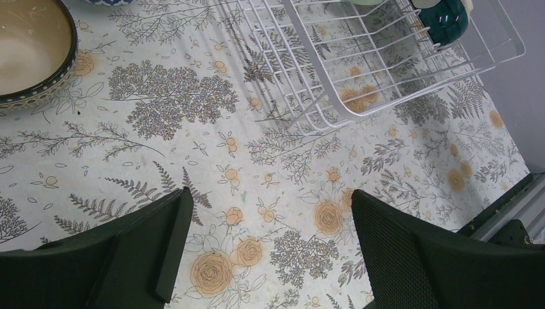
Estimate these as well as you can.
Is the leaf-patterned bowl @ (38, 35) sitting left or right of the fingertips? Going by the photo, left.
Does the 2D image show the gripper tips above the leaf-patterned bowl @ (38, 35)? No.
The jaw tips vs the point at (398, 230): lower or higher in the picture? The jaw tips are higher in the picture.
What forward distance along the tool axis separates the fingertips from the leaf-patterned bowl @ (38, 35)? 15.5cm in the pointing direction.
